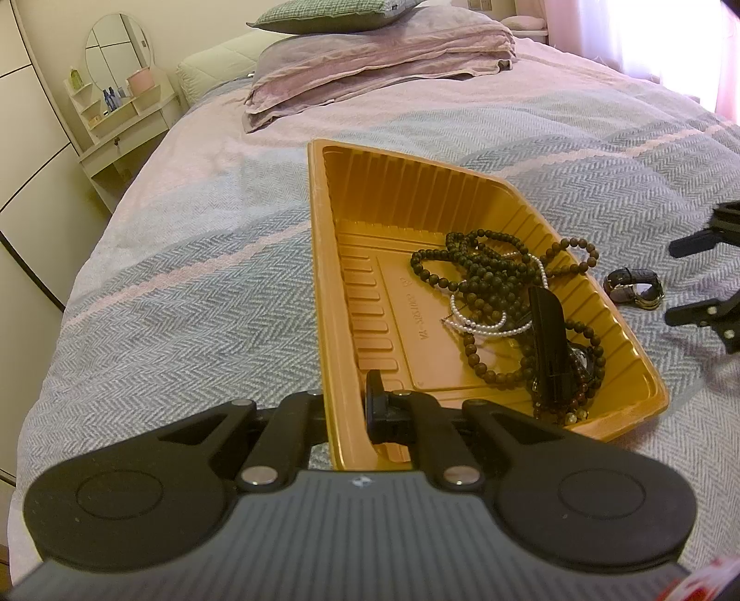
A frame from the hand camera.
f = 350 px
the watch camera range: 9.4 inches.
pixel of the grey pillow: x=370, y=60
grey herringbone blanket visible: Yes.
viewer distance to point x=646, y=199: 11.5 inches.
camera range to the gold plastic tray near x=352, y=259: 10.3 inches.
